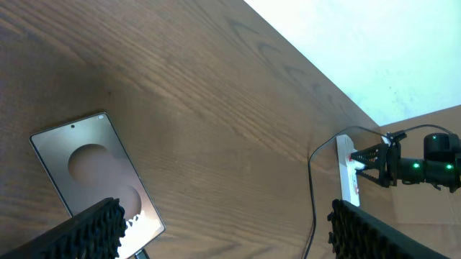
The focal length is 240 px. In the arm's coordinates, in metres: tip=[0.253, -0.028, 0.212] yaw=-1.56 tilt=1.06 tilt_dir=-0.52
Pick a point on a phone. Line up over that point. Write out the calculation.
Phone: pixel (81, 152)
Going straight down, the gripper lands at: (92, 219)
Gap right in the image ≈ -0.027 m
Gap up in the image ≈ 0.067 m
Image right, in the arm's axes = (cos(yaw), sin(yaw)) = (cos(-1.56), sin(-1.56)) = (0.011, -1.000)
Image up, in the arm's axes = (-sin(yaw), cos(yaw)) = (1.000, 0.011)
Move = gap right · image right + gap up · image up = -0.027 · (0.011, -1.000) + 0.067 · (1.000, 0.011) = (0.067, 0.028) m
Goal = tip + move = (0.253, -0.028) + (0.067, 0.028) = (0.320, 0.000) m
Length of the move = √(0.067² + 0.028²) = 0.073 m
Lined up to begin with (within 0.02 m)? 0.073 ≥ 0.02, so no
